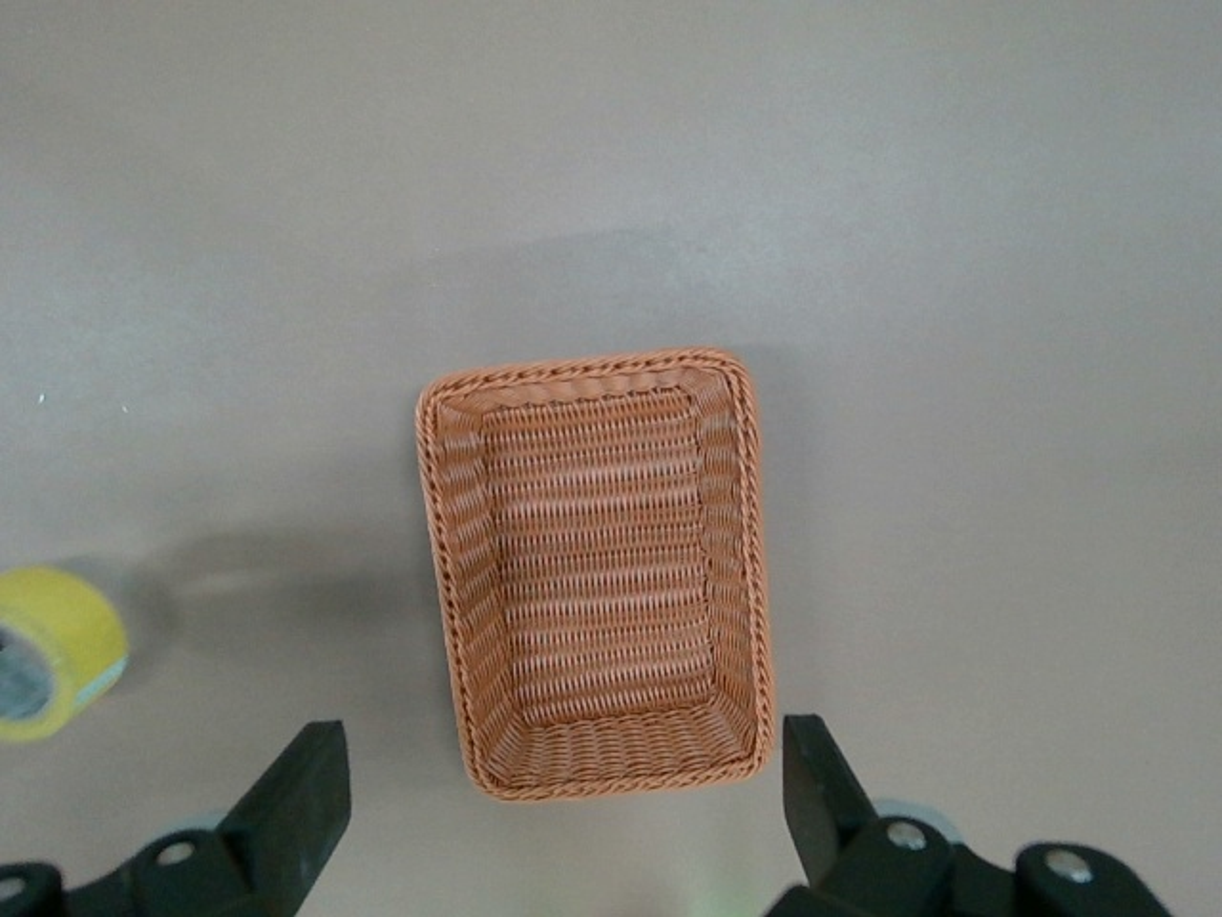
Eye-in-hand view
the basket @ (592,486) to the tape @ (62,631) straight line: 40.8 cm
the basket @ (592,486) span across: 24.1 cm
distance from camera to the tape @ (62,631): 54.0 cm
the basket @ (592,486) range from camera: 59.6 cm
